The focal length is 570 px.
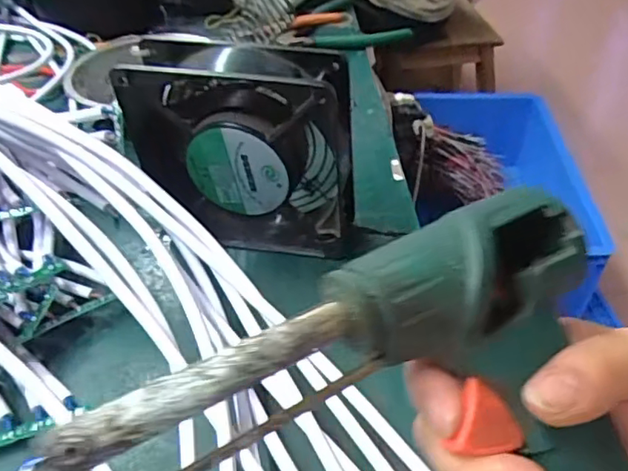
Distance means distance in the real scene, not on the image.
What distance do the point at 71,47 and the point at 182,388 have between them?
566 mm

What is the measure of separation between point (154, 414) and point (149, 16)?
0.640 m

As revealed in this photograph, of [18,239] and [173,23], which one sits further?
[173,23]

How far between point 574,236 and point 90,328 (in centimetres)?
26.4

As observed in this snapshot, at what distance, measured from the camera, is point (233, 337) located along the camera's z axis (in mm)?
273

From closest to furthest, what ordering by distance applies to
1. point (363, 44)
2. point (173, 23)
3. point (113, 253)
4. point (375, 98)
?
point (113, 253), point (375, 98), point (363, 44), point (173, 23)

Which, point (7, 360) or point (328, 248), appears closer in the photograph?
point (7, 360)

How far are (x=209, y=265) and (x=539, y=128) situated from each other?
1.057m

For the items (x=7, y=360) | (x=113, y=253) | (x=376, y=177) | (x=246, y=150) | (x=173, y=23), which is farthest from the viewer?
(x=173, y=23)

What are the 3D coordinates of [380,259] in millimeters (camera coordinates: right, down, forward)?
(20, 7, 170)

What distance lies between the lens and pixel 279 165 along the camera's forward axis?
32.6cm

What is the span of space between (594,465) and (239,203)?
239 millimetres

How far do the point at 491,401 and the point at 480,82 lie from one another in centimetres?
145.5

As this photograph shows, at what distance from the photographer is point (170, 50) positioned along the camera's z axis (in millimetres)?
337

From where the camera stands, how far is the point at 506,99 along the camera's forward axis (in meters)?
1.193

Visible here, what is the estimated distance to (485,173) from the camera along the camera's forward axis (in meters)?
1.177

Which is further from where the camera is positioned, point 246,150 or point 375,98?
point 375,98

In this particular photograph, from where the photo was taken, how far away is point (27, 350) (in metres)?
0.318

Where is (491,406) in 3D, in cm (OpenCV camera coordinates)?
(5.8, 5.5, 17.7)

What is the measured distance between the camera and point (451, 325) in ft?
0.555

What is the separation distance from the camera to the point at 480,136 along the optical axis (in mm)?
1191

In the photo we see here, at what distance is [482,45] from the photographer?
4.522ft

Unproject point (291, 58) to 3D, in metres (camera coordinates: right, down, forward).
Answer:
(-0.010, -0.094, 0.318)
